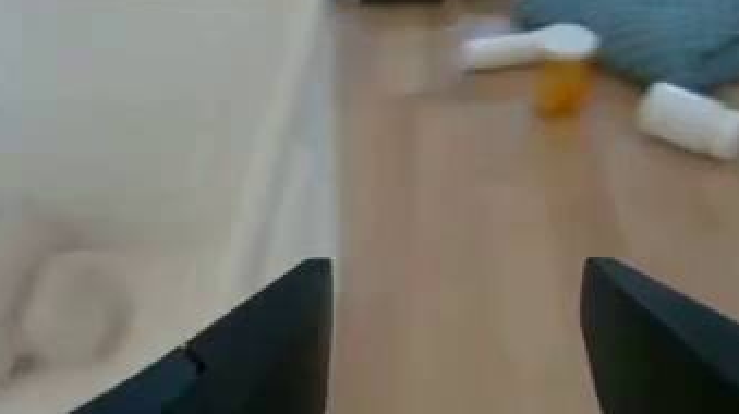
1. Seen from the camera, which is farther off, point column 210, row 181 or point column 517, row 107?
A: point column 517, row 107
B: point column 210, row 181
A
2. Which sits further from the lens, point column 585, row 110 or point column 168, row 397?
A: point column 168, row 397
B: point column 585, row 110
B
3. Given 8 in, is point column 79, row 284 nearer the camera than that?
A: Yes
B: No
B
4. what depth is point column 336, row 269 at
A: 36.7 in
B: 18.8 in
B
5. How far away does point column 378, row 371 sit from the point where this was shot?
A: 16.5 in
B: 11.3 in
A
